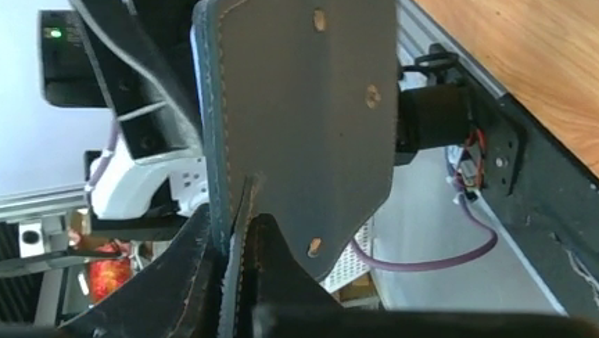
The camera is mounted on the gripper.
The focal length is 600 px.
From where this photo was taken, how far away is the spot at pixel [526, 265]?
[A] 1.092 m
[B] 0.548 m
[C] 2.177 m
B
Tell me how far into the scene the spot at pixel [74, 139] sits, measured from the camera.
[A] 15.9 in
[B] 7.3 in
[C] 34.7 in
C
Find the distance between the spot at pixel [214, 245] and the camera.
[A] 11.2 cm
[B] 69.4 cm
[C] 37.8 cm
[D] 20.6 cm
A
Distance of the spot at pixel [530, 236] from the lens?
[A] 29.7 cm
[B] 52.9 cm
B
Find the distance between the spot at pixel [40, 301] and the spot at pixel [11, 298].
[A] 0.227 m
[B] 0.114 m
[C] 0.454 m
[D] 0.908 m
C
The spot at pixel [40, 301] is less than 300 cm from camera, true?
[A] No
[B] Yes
A
